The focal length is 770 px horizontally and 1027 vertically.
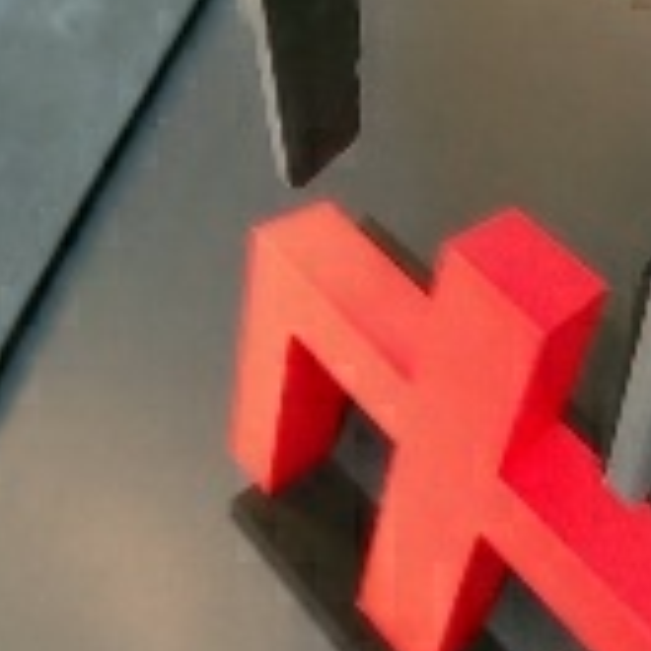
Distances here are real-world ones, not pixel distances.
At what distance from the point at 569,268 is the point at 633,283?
0.256ft

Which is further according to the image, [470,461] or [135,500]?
[135,500]

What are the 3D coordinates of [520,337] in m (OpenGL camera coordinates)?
(0.044, -0.002, -0.170)

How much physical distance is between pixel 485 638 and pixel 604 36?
164mm

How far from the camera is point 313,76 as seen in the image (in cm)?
16.2

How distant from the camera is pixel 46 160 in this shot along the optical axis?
0.35 m

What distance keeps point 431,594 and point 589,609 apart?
51 millimetres

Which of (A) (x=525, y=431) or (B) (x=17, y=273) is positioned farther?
(B) (x=17, y=273)

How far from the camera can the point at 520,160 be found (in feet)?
0.91

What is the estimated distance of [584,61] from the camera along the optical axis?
275 millimetres

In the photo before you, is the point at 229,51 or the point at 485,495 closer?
the point at 485,495

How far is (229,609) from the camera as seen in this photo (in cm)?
29.1

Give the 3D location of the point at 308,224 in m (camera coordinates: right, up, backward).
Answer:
(-0.004, 0.022, -0.238)

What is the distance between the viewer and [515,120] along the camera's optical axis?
282mm

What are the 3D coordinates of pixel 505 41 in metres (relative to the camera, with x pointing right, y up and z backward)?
(0.068, 0.079, -0.291)

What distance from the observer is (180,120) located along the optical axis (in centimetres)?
35.2

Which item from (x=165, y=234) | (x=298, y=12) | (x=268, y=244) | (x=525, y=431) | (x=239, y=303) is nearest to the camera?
(x=298, y=12)

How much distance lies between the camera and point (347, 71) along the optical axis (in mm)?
167

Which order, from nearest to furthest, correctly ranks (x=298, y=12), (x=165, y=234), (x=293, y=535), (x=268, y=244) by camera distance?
(x=298, y=12) < (x=268, y=244) < (x=293, y=535) < (x=165, y=234)

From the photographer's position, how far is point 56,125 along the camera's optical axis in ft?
1.15

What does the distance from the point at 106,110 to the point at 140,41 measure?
26mm

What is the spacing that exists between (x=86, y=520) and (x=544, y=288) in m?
0.23

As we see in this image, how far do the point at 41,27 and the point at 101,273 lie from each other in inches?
3.07
